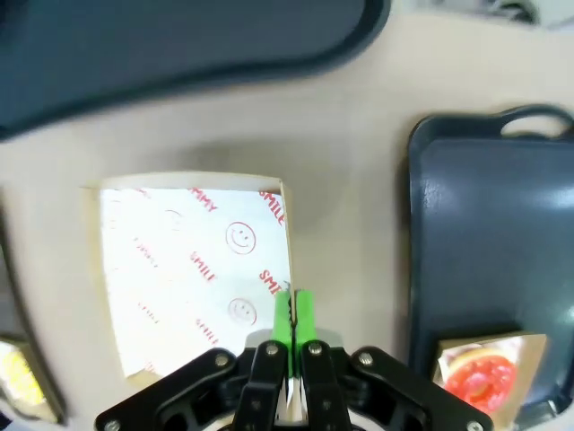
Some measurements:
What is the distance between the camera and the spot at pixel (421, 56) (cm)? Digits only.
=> 24.6
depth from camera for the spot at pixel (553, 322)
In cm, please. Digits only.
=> 28.0
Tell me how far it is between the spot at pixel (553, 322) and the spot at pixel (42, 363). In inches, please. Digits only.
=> 27.6
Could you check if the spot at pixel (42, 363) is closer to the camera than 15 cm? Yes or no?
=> no
